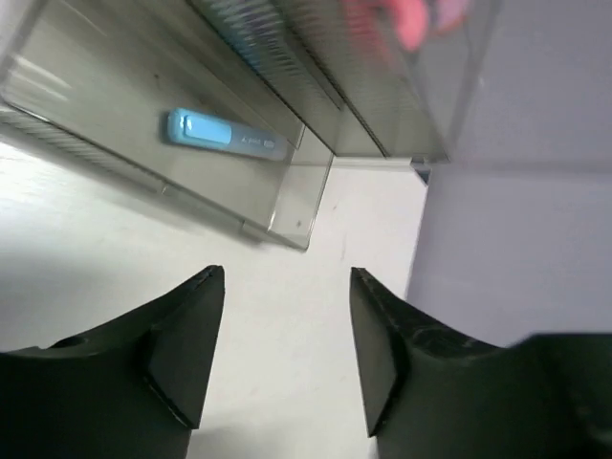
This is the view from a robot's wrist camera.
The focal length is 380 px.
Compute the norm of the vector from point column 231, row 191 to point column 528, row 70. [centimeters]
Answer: Somewhere around 37.4 cm.
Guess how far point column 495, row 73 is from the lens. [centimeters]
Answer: The depth is 45.2 cm.
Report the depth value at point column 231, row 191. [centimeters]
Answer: Depth: 33.1 cm.
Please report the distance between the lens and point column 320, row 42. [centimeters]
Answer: About 20.4 cm from the camera.
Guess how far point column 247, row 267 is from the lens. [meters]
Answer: 0.358 m or so.
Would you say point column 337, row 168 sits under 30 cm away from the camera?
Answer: No
